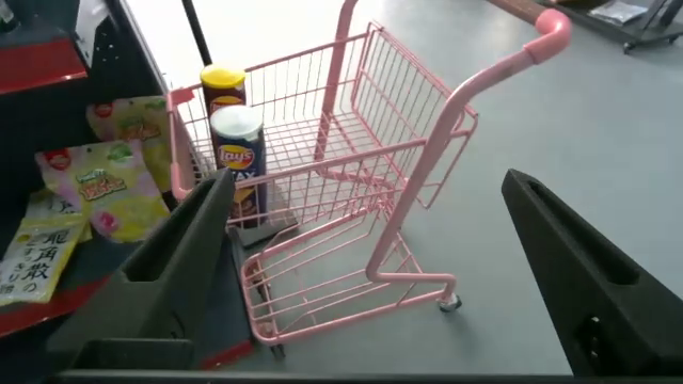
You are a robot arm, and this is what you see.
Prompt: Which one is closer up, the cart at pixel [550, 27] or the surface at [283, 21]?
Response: cart at pixel [550, 27]

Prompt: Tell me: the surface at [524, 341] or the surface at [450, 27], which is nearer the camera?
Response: surface at [524, 341]

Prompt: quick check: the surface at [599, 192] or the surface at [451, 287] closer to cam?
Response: surface at [451, 287]

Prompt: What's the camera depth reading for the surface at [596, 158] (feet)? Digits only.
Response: 5.3

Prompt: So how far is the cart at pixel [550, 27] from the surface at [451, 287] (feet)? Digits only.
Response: 2.4

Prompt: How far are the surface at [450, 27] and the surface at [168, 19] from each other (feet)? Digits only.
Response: 6.5

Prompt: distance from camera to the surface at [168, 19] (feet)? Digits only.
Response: 7.7

